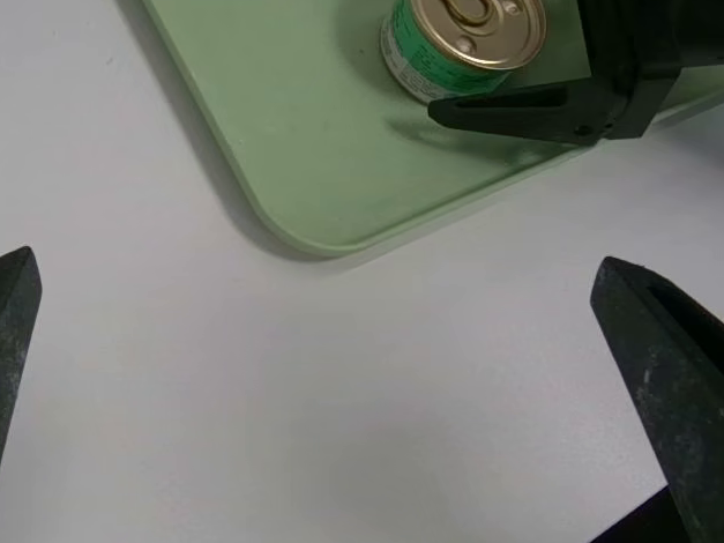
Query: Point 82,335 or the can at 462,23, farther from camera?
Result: The can at 462,23
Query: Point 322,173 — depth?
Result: 313 mm
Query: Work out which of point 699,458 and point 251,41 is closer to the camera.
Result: Point 699,458
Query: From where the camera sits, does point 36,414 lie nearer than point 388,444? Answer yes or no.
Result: Yes
